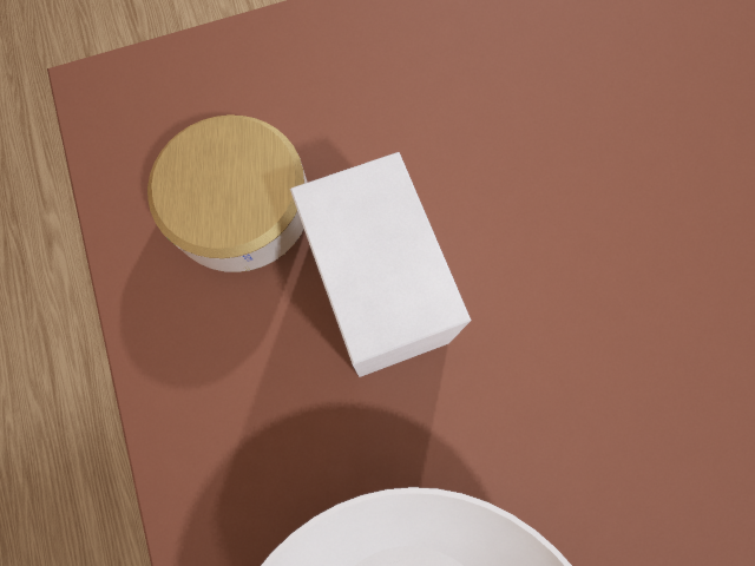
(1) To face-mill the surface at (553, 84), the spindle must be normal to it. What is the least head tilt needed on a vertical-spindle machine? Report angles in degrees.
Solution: 0
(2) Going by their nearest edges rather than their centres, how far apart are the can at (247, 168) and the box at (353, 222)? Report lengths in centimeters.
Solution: 0.6
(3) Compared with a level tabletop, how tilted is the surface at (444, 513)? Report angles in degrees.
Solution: 58
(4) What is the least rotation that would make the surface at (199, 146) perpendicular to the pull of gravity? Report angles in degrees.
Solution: 0
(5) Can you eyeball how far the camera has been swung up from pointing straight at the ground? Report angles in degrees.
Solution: 15
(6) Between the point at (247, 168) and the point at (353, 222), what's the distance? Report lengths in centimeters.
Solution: 8.4
